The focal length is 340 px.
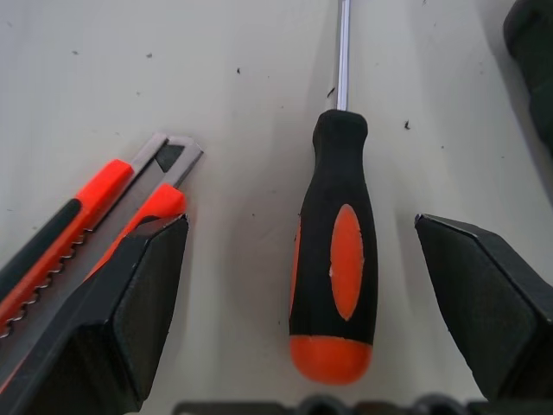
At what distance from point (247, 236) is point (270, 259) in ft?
0.034

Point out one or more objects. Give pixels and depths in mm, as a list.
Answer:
- orange-black utility knife (81, 228): 100 mm
- black-and-orange screwdriver (334, 256): 89 mm

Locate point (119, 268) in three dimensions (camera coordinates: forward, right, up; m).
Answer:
(0.066, -0.030, -0.011)

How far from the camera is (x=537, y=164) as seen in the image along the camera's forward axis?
0.411 feet

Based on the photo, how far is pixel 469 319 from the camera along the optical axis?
7.5 centimetres

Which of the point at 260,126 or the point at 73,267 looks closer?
the point at 73,267

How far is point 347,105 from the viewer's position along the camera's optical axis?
0.428 ft

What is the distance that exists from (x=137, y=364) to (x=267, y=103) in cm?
9.8

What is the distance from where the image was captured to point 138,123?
0.404ft

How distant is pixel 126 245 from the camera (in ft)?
0.236

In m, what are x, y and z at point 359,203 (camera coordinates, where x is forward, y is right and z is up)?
(0.097, 0.024, 0.002)

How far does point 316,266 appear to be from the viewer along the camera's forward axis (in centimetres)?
9.0

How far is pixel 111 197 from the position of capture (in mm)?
107

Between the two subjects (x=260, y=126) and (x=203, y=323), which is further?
(x=260, y=126)

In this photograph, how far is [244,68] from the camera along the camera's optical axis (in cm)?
13.6

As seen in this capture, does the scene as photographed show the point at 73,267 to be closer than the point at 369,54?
Yes

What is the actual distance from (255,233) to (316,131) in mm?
41

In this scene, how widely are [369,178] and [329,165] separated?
21mm
